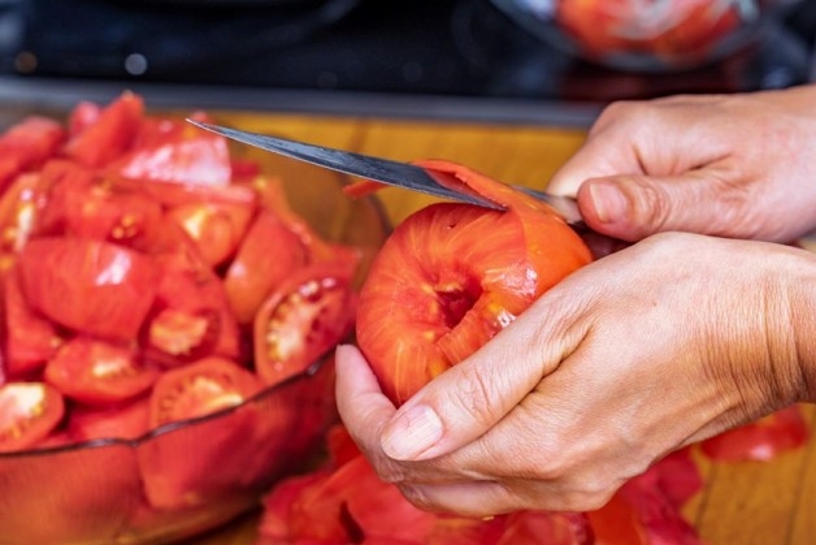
Operator: Are the camera and the chopped tomato piece at (x=89, y=285) separated by more than 330 mm?
[a] No
[b] Yes
Robot: [b]
Operator: please estimate depth for the knife at (x=567, y=207)
[a] 1318 mm
[b] 697 mm
Robot: [b]
Operator: is the spot at pixel (x=270, y=320) behind the spot at pixel (x=538, y=454) depth-wise
[a] Yes
[b] No
Robot: [a]
Operator: Measure the straight-line distance from the chopped tomato piece at (x=89, y=285) to the red tomato at (x=458, y=280).
[a] 99 mm
[b] 153 mm
Robot: [b]
Operator: What's the distance from my viewpoint to the red tomato at (x=458, y=280)?
[a] 647 mm
[b] 401 mm
[c] 154 mm
[d] 248 mm
Robot: [a]
Operator: Give me the depth of the spot at pixel (x=108, y=245).
[a] 515 mm
[b] 1030 mm
[c] 1457 mm
[d] 728 mm
Robot: [d]
